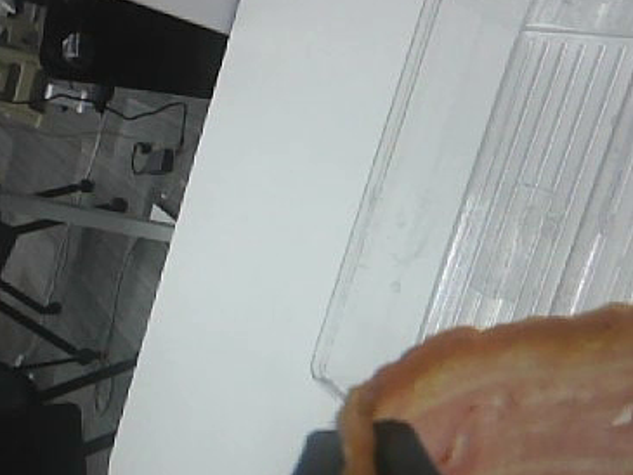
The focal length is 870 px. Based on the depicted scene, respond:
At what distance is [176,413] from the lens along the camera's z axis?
0.617m

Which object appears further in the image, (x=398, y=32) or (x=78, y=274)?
(x=78, y=274)

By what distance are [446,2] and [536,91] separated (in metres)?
0.055

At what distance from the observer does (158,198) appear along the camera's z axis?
2.856 metres

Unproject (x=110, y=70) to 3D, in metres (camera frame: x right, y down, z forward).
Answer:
(-0.315, -0.255, 1.351)

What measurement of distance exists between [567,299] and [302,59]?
0.929 ft

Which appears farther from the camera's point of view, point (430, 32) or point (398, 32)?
point (398, 32)

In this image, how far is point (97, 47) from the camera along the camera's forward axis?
1.317 metres

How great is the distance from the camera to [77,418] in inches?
84.94

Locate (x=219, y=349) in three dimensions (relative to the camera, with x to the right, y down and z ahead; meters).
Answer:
(-0.064, 0.074, 0.576)

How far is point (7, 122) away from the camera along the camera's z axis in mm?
4084

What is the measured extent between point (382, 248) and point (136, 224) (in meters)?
2.198

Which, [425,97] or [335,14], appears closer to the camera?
[425,97]

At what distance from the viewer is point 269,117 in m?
0.577

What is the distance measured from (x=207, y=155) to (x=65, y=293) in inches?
117.46

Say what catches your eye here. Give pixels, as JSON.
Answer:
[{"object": "strip", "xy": [538, 422]}]

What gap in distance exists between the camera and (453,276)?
384 mm

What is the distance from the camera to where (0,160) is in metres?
4.122
